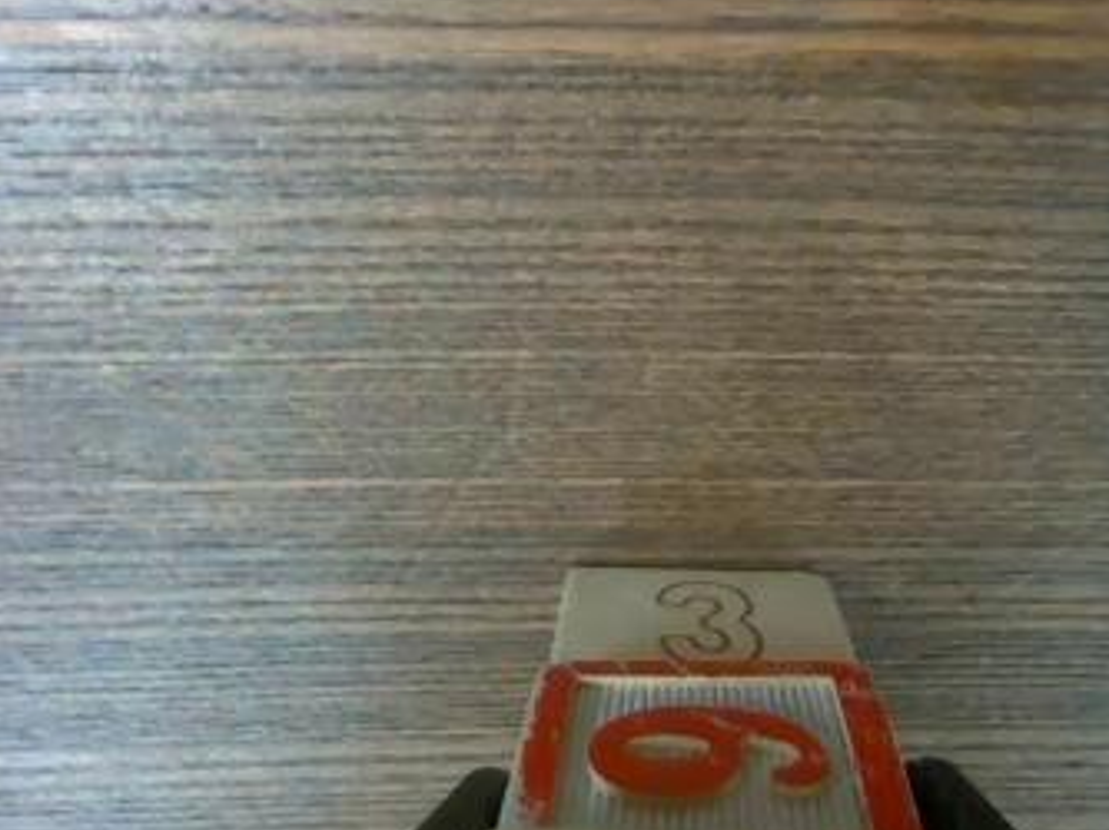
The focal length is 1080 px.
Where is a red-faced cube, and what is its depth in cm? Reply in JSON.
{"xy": [718, 751], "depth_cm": 8.1}
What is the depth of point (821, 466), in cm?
12.4
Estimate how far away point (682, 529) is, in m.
0.126
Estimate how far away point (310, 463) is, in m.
0.121
